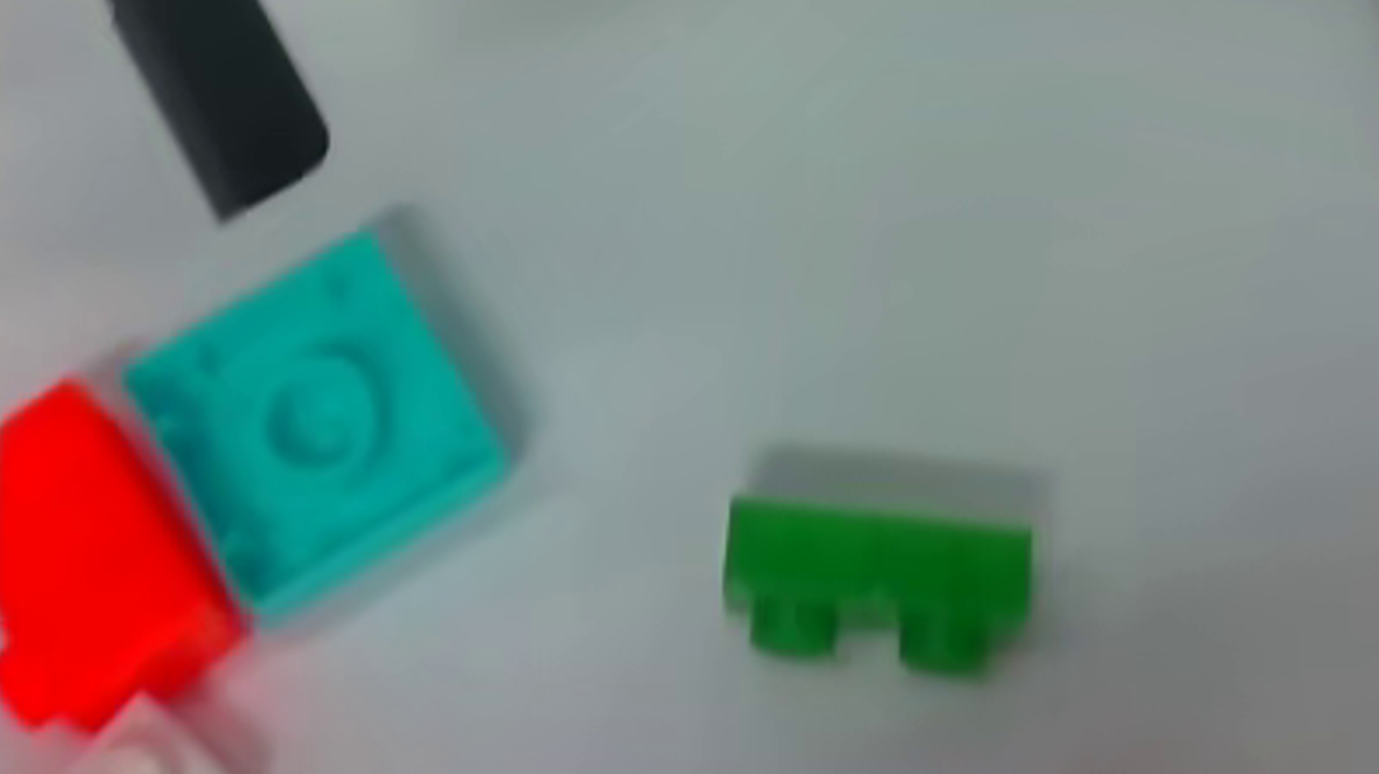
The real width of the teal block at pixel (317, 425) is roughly 3.2 cm.
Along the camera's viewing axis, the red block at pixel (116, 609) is 21.9 cm out.
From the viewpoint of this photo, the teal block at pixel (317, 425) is 23.1 cm away.
